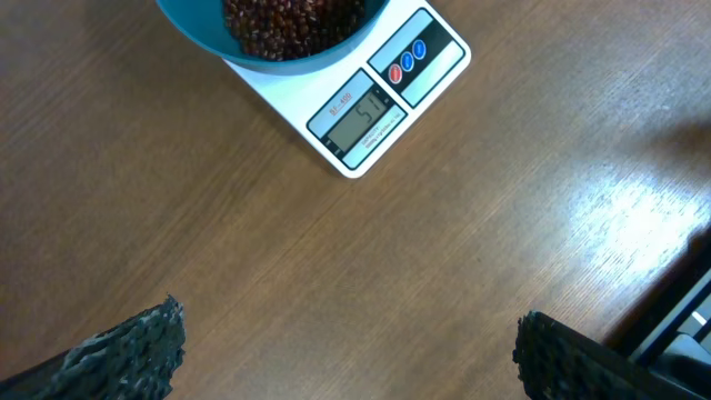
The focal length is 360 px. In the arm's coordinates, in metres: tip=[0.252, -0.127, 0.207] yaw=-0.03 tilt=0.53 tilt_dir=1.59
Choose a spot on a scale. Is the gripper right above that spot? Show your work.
Scale: at (351, 105)
Spot straight below the gripper: (361, 257)
Offset right in the image: about -0.009 m
Offset up in the image: about 0.128 m
Image right, in the arm's axes = (cos(yaw), sin(yaw)) = (cos(-0.03), sin(-0.03)) = (1.000, -0.030)
Image up, in the arm's axes = (-sin(yaw), cos(yaw)) = (0.030, 1.000)
Move = offset right * image right + offset up * image up = -0.009 * (1.000, -0.030) + 0.128 * (0.030, 1.000) = (-0.005, 0.128) m
Target = tip + move = (0.252, -0.127) + (-0.005, 0.128) = (0.247, 0.001) m
Length of the move = sqrt((-0.005)^2 + 0.128^2) = 0.128 m
Lined up (within 0.02 m)? 0.128 >= 0.02, so no
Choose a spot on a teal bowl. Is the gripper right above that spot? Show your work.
Teal bowl: at (193, 16)
Spot straight below the gripper: (361, 257)
Offset right in the image: about -0.118 m
Offset up in the image: about 0.173 m
Image right, in the arm's axes = (cos(yaw), sin(yaw)) = (cos(-0.03), sin(-0.03)) = (1.000, -0.030)
Image up, in the arm's axes = (-sin(yaw), cos(yaw)) = (0.030, 1.000)
Move = offset right * image right + offset up * image up = -0.118 * (1.000, -0.030) + 0.173 * (0.030, 1.000) = (-0.113, 0.177) m
Target = tip + move = (0.252, -0.127) + (-0.113, 0.177) = (0.139, 0.050) m
Length of the move = sqrt((-0.113)^2 + 0.177^2) = 0.210 m
Lined up (within 0.02 m)? 0.210 >= 0.02, so no
